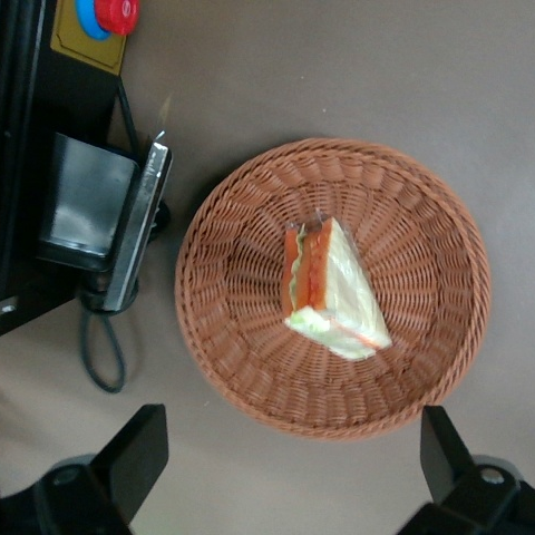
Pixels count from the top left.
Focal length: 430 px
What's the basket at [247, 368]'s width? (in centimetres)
28.9

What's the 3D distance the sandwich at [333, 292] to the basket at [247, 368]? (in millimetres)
167

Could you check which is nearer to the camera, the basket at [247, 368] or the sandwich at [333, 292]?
sandwich

